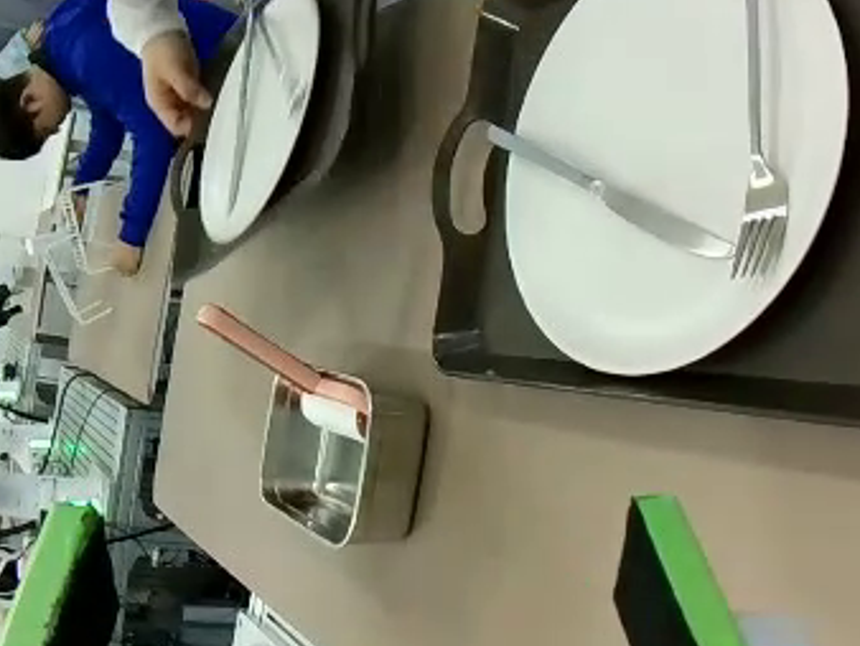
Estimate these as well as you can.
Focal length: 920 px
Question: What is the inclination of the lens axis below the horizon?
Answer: Around 32°.

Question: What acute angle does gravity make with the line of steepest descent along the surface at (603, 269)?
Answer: Around 81°.

